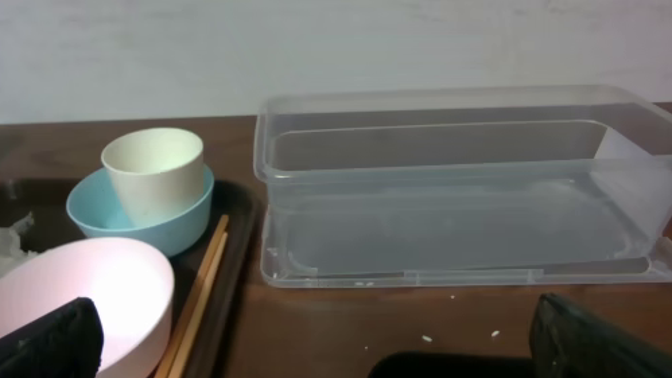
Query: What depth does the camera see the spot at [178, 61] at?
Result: Looks like 56 centimeters.
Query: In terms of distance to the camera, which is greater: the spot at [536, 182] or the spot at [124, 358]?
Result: That would be the spot at [536, 182].
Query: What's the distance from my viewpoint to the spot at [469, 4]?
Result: Its depth is about 54 centimeters.
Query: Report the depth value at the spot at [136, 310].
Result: It's about 29 centimeters away.
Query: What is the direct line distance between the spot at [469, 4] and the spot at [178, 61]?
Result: 38 centimeters
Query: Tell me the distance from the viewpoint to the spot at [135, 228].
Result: Approximately 34 centimeters.
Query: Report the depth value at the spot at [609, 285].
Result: 34 centimeters or so.
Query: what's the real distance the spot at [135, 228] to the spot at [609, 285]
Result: Estimated: 36 centimeters.
